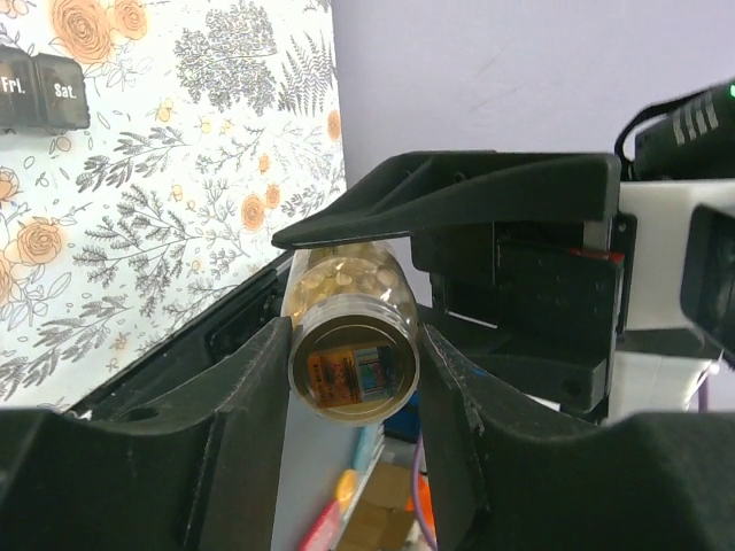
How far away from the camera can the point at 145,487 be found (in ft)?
0.17

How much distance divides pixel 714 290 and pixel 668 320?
0.03 m

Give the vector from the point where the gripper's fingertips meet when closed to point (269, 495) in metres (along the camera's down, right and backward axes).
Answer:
(0.036, -0.021, 0.038)

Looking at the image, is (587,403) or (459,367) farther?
(587,403)

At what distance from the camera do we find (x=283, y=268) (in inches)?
21.28

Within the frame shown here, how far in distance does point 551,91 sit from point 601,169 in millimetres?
489

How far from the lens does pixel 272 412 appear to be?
4.46 inches

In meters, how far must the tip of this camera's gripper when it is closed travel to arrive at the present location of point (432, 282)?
0.10

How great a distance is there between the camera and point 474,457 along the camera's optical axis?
7.3cm

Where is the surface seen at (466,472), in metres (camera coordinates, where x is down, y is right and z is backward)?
(0.034, 0.019, -0.078)

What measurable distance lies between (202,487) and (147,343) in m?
0.34

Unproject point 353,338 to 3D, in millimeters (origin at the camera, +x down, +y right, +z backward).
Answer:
(17, -2, -130)

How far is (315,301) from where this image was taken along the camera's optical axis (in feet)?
0.47

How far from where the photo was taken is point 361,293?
0.14 metres

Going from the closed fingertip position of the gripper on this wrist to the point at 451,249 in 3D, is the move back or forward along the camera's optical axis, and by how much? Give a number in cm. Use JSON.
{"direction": "forward", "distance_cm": 6.3}

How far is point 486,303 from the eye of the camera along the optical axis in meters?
0.21

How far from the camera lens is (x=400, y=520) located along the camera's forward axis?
2.02 m

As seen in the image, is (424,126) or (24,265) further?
(424,126)

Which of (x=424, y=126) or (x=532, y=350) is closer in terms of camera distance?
(x=532, y=350)

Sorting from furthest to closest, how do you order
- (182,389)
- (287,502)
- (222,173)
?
(287,502), (222,173), (182,389)

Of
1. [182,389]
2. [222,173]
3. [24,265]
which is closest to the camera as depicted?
[182,389]

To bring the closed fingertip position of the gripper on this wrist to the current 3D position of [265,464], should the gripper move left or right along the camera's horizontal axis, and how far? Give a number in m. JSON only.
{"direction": "left", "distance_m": 0.021}

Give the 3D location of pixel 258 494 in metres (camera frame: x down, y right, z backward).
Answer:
(0.048, -0.022, -0.100)

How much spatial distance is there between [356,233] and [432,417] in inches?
3.07

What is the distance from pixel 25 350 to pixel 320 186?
40.2 cm

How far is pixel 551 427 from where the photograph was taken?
6.6 centimetres

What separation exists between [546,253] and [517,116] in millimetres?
473
